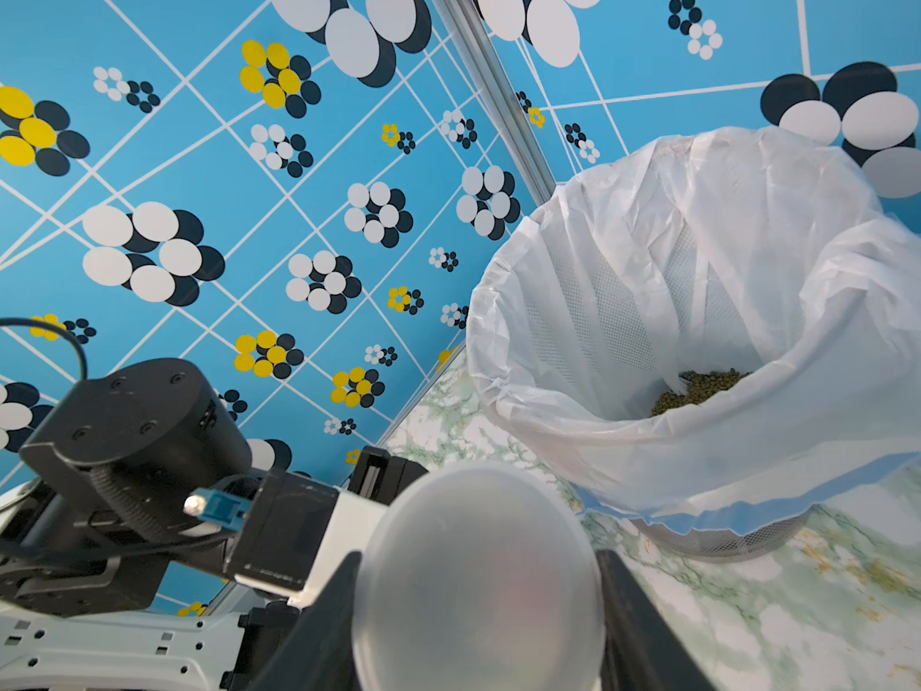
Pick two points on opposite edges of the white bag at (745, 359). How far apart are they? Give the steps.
Actual size ≈ 24.4 cm
Endpoints: (662, 138), (802, 510)
Size in the image = √((802 - 662)² + (510 - 138)²) = 397 px
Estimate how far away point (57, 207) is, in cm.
46.2
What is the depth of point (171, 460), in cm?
17.3
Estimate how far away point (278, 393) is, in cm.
66.1
